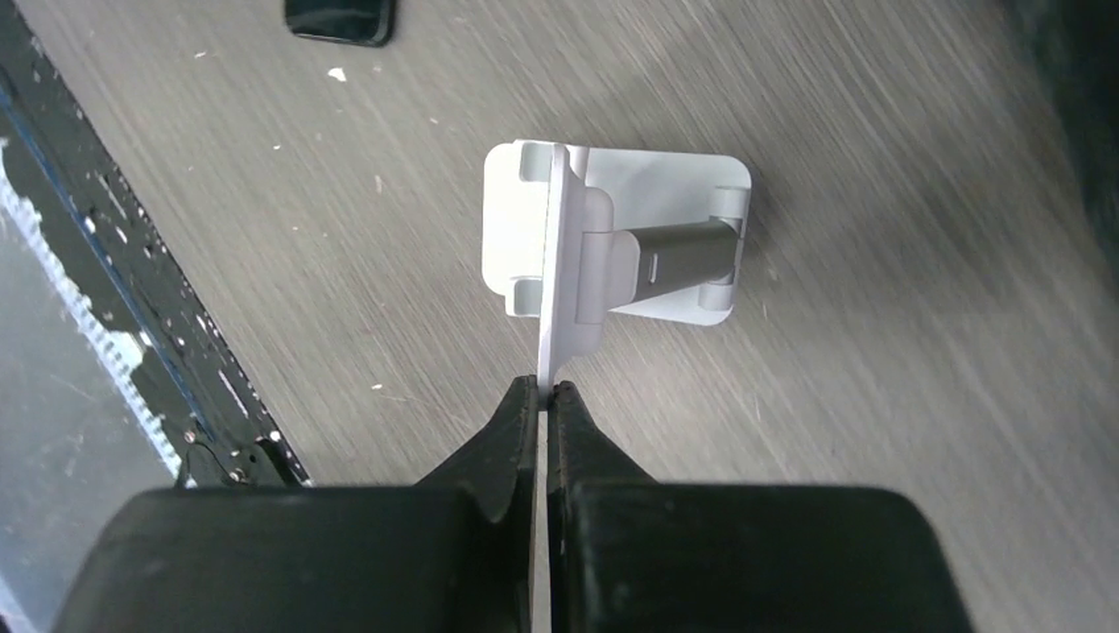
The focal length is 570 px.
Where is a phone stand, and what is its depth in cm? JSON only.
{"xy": [611, 223], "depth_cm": 14.2}
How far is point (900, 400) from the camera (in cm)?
25.4
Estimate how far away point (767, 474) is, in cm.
28.4
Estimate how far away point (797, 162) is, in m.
0.25
